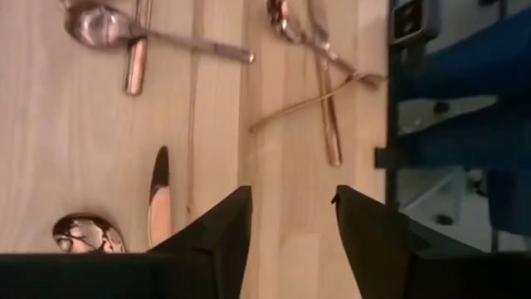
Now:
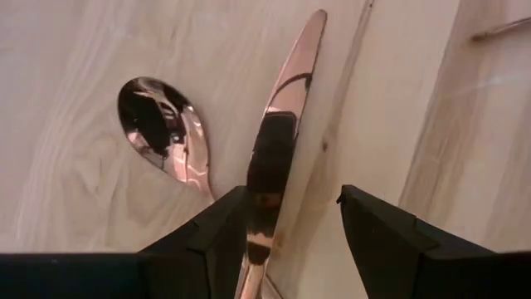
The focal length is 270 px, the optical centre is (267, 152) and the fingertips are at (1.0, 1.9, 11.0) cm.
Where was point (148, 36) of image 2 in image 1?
[53, 181]
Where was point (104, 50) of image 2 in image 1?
[20, 200]
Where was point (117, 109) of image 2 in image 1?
[52, 238]
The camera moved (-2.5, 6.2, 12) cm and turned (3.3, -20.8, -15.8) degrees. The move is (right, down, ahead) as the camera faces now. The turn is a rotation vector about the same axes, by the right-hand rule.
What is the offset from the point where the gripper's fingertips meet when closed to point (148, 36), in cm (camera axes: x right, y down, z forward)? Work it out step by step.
In image 1: (53, 181)
Lens distortion: small
Corrected for the turn = (53, 181) rotated by (-3.3, 20.8, 15.8) degrees = (179, 153)
Parallax in y = 153 − 36 = 117 px
Pixels from centre = 153 − 152 = 1 px
Depth = (focal length × move down − pixels from centre × move ahead) / parallax = (270 × 6.2 − 1 × 12) / 117 = (1674 − 12) / 117 = 1662 / 117 = 14.2 cm
Right of the camera = (x − centre x) × depth / focal length = (148 − 267) × 14.2 / 270 = -6.3 cm
Down from the camera = (y − centre y) × depth / focal length = (36 − 152) × 14.2 / 270 = -6.1 cm
From the fingertips = (right, down, depth) − fingertips = (-6.3, -6.1, 14.2) − (1.0, 1.9, 11.0) = (-7.3, -8.0, 3.2) cm
Is that point where the fingertips would close? no
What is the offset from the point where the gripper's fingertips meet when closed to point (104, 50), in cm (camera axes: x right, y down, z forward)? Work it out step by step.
In image 1: (20, 200)
Lens distortion: small
Corrected for the turn = (20, 200) rotated by (-3.3, 20.8, 15.8) degrees = (154, 161)
Parallax in y = 161 − 50 = 111 px
Pixels from centre = 161 − 152 = 9 px
Depth = (focal length × move down − pixels from centre × move ahead) / parallax = (270 × 6.2 − 9 × 12) / 111 = (1674 − 108) / 111 = 1566 / 111 = 14.1 cm
Right of the camera ≈ -8.7 cm
Down from the camera ≈ -5.4 cm
From the fingertips = (right, down, depth) − fingertips = (-8.7, -5.4, 14.1) − (1.0, 1.9, 11.0) = (-9.7, -7.3, 3.1) cm
Is that point where the fingertips would close? no
